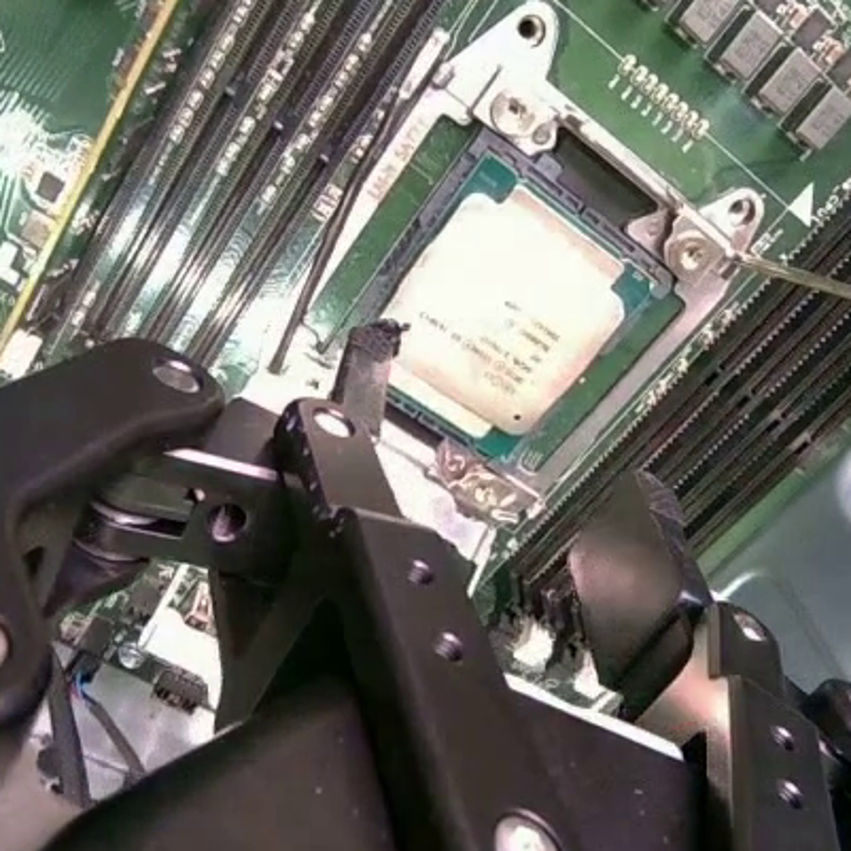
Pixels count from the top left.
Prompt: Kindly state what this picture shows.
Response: The picture shows a black gripper positioned over a green motherboard with a processor in its socket.

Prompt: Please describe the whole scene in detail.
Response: A black mechanical gripper occupies the lower part of the view, in front of a green circuit board. Beyond it, a processor with a pale metal lid sits in a socket surrounded by a metal frame. Rows of long, dark slots run along both sides of the socket.

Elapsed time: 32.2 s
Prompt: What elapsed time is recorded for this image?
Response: 32.2 seconds

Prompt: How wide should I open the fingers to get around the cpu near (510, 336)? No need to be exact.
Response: Around 4 cm

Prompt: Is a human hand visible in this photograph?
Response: No, there is no human hand visible in the photograph.

